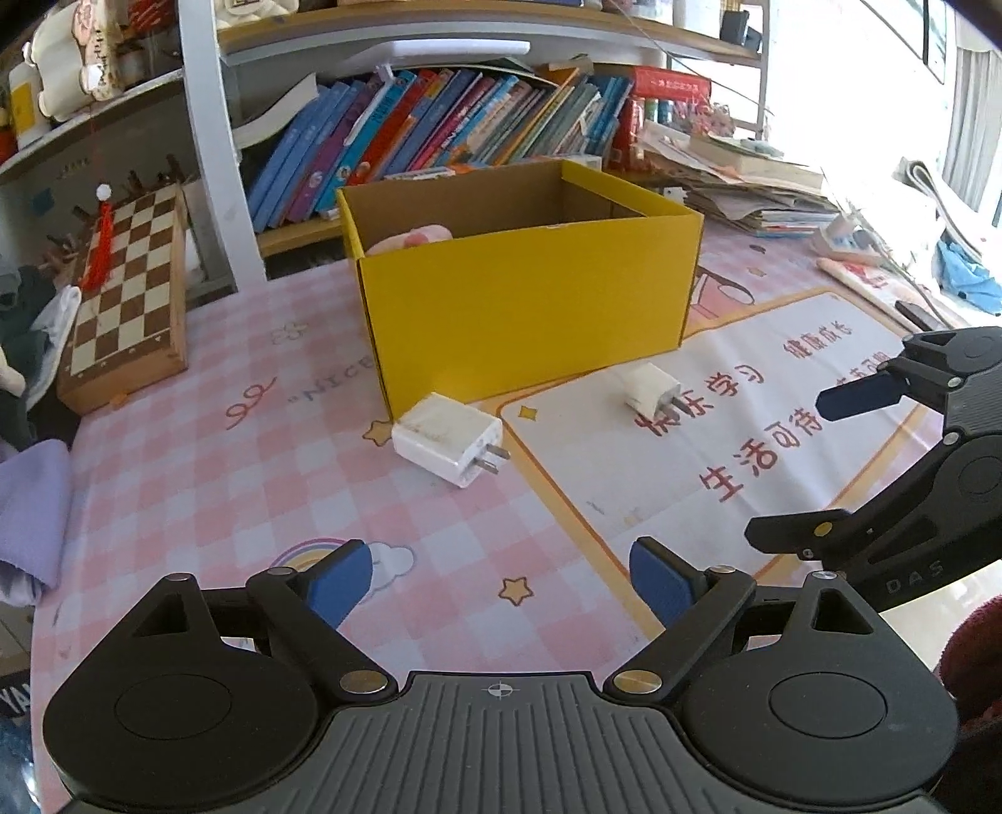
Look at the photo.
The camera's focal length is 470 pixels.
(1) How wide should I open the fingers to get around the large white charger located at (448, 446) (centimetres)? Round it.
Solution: About 6 cm
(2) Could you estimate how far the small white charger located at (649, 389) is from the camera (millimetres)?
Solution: About 297 mm
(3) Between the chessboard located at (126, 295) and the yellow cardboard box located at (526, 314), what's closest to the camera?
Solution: The yellow cardboard box
